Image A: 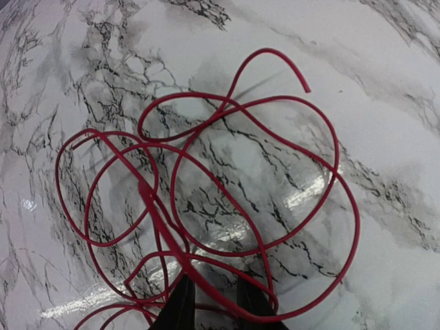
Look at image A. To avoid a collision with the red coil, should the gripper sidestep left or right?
Right
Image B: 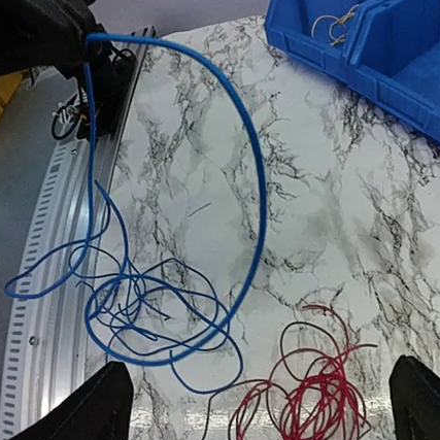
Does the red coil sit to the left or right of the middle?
Right
